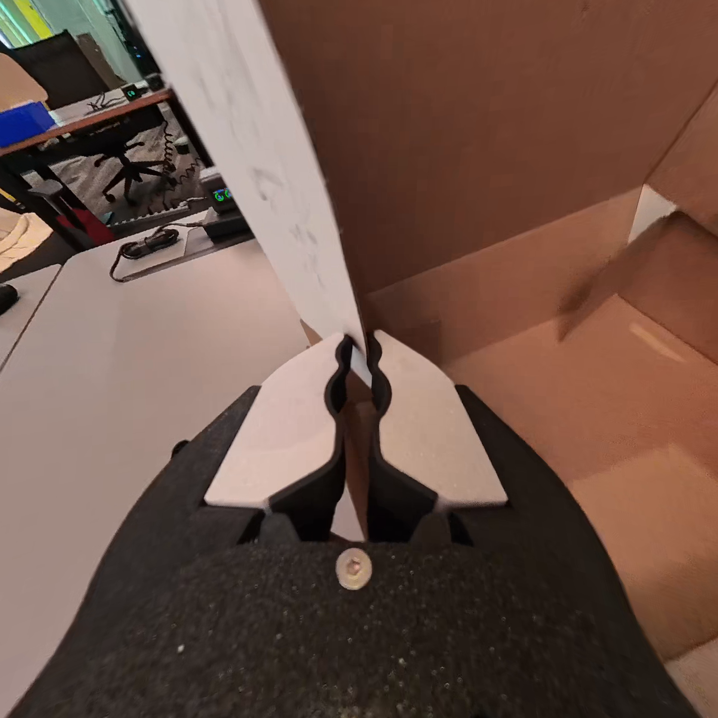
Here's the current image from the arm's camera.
1. Which of the open cardboard box located at (582, 447) or pixel (433, 484) is the shorter distance from the camera?
pixel (433, 484)
2. Find the depth of the green-lit display located at (223, 209). (Unit: centimeters) A rough figure will do.
55cm
3. Please estimate how far the open cardboard box located at (582, 447) lies from pixel (236, 346). (Unit: centimeters) A rough figure will do.
37cm
4. camera to pixel (641, 82) distance pls
(Unit: centimeters) A rough figure will do.
17cm
